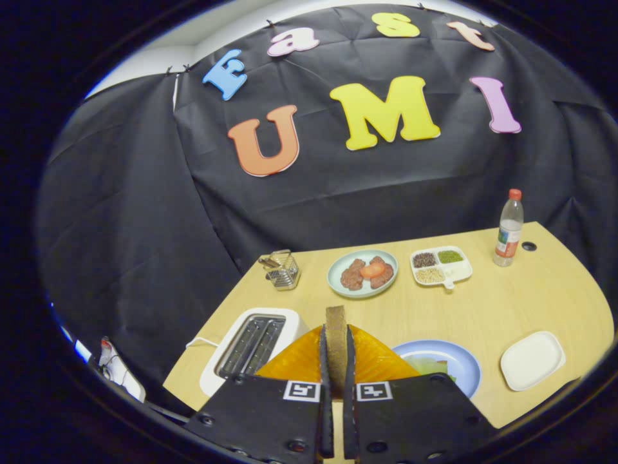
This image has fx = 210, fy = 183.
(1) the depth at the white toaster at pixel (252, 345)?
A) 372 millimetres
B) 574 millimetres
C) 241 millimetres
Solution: C
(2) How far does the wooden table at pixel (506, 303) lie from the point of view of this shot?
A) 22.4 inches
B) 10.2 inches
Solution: B
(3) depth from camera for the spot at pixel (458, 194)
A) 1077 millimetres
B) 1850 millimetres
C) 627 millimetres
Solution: C
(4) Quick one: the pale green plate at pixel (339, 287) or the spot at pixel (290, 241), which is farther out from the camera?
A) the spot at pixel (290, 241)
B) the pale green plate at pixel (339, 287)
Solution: A
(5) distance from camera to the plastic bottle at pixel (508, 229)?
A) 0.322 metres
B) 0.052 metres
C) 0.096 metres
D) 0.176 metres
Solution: A
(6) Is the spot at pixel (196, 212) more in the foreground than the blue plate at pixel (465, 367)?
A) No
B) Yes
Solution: A
